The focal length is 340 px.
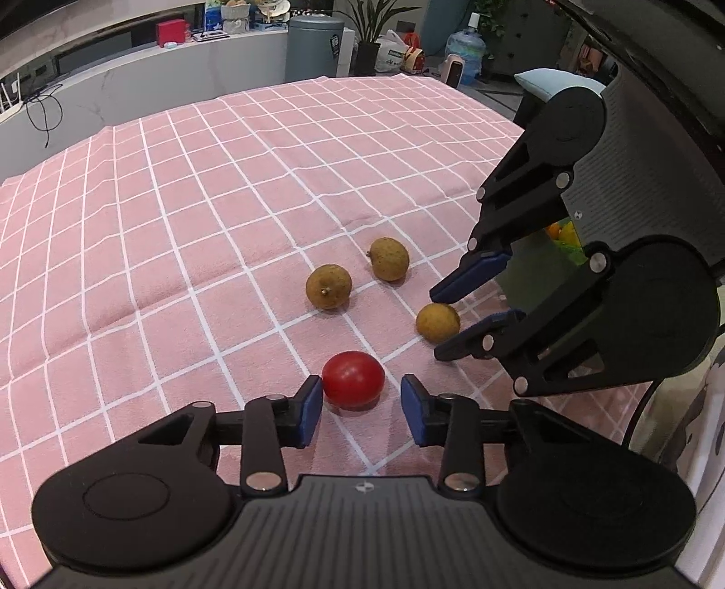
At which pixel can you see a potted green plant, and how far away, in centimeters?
(369, 26), 146.4 centimeters

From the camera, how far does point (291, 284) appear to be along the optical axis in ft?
0.693

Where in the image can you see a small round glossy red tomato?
[352, 380]

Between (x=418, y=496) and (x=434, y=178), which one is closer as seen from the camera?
(x=418, y=496)

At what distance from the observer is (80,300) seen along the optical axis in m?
0.174

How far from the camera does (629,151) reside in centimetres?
8.3

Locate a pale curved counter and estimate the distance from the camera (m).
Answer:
(171, 76), 1.049 m

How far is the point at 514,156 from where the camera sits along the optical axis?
0.143 m

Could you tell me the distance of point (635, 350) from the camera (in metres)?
0.078

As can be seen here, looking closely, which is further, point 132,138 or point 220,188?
point 132,138

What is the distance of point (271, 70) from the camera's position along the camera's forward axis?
1323 mm

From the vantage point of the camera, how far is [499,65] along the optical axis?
81.89 inches

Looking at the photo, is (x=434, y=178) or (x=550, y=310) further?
(x=434, y=178)

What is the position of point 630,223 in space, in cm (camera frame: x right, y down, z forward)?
(8.9, -2.6, 8.5)

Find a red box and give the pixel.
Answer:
(171,31)

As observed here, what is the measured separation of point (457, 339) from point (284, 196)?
0.597 ft

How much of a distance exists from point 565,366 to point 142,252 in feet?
0.860

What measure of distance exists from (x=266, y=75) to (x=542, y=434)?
1.772 meters

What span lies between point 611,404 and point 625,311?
0.551 ft

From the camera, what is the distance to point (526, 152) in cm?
13.8

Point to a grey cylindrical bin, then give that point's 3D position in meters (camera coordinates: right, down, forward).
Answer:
(313, 48), at (-0.218, -1.109, 1.162)

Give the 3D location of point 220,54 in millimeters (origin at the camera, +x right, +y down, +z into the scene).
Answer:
(-639, -1110, 1111)

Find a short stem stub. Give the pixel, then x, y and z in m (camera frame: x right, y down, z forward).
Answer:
[323,292], at (-0.022, -0.006, 0.190)
